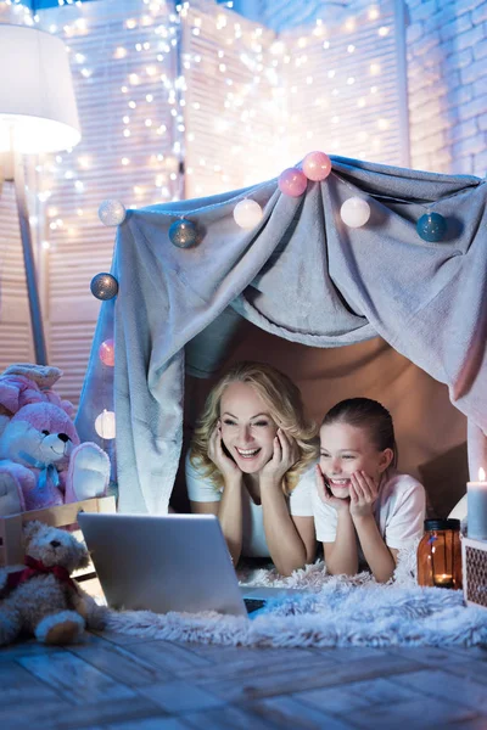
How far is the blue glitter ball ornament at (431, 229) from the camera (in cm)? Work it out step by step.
Opposite edges: (416, 227), (446, 227)
Actual size ~ 6.3 cm
Size in the image = 446 - 416 = 30 px
Focal length ~ 860 px
Distance from the camera = focal length * actual size / size in the image = 860 * 6.3 / 30 = 180.6 cm
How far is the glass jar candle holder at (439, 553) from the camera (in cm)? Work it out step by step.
Opposite edges: (440, 519), (440, 587)
Actual size ~ 14.1 cm
Size in the image = 587 - 519 = 68 px
Distance from the camera = focal length * actual size / size in the image = 860 * 14.1 / 68 = 178.3 cm
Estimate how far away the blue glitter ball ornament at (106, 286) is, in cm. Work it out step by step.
Opposite edges: (104, 272), (104, 301)
Actual size ~ 7.2 cm
Size in the image = 301 - 272 = 29 px
Distance from the camera = focal length * actual size / size in the image = 860 * 7.2 / 29 = 213.5 cm
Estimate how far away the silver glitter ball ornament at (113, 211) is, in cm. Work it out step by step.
Opposite edges: (97, 213), (126, 213)
Actual size ~ 6.9 cm
Size in the image = 126 - 97 = 29 px
Distance from the camera = focal length * actual size / size in the image = 860 * 6.9 / 29 = 204.6 cm
